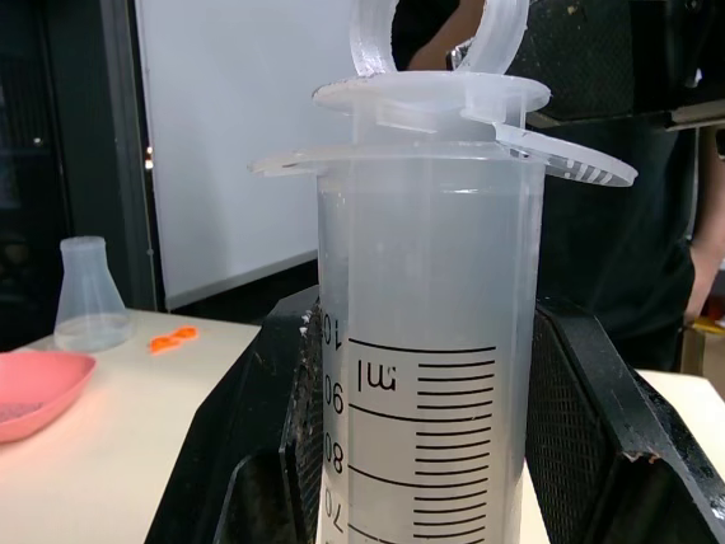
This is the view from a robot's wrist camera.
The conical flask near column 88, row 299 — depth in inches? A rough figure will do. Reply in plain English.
It's 25 in away.

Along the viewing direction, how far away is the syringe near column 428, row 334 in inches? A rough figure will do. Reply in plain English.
Roughly 3 in from the viewpoint.

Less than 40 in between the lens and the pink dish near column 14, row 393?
Yes

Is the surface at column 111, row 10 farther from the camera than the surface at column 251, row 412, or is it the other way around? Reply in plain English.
The surface at column 111, row 10 lies farther out.

